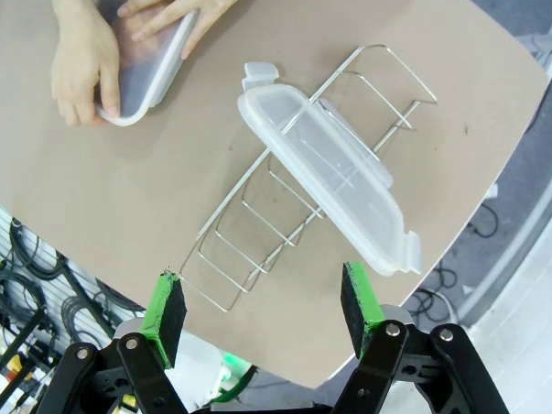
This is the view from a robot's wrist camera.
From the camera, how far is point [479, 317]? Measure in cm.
Depth: 142.7 centimeters.
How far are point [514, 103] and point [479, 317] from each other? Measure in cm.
Looks like 150.9 centimeters.
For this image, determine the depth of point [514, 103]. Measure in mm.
The camera is 320 millimeters from point [514, 103].
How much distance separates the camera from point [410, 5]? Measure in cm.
Roughly 31.2 centimeters from the viewpoint.
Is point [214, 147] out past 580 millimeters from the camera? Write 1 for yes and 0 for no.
0
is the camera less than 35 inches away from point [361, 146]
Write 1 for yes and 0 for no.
1
